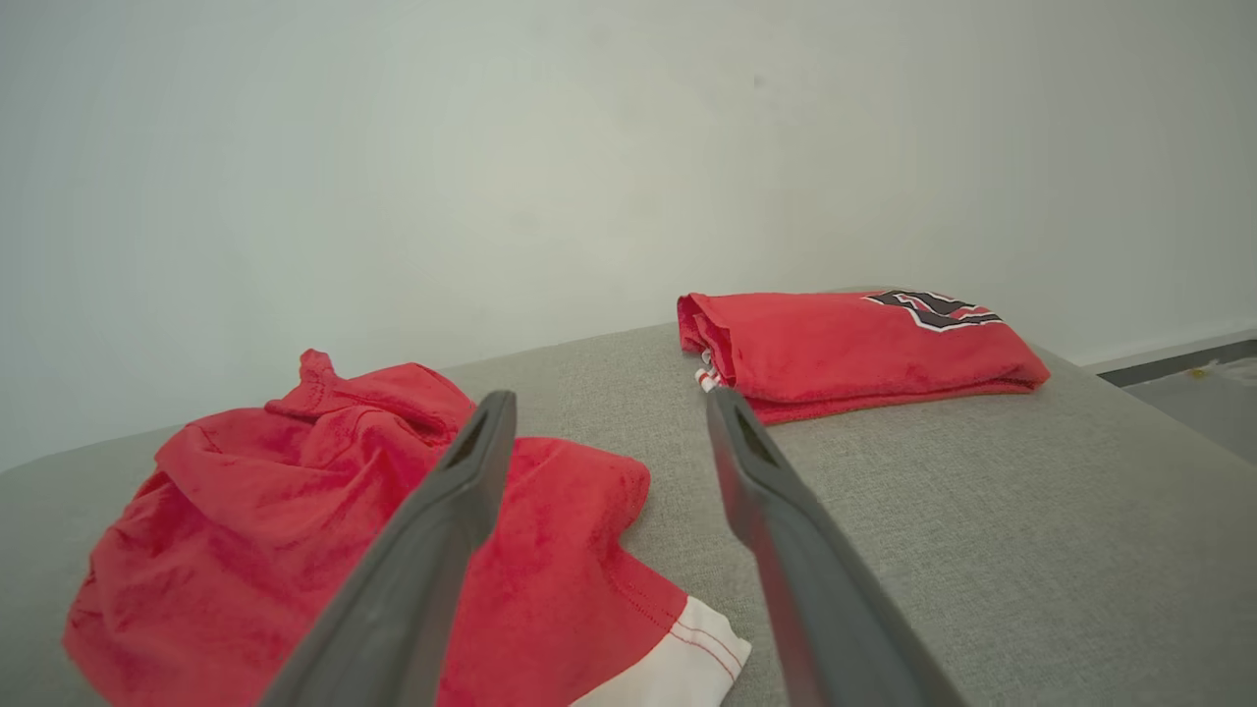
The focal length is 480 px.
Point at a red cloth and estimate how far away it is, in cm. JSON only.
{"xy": [836, 352], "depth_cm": 31.4}
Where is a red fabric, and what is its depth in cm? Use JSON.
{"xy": [255, 516], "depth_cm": 20.9}
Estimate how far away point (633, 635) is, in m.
0.20
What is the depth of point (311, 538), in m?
0.20
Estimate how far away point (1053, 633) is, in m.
0.18
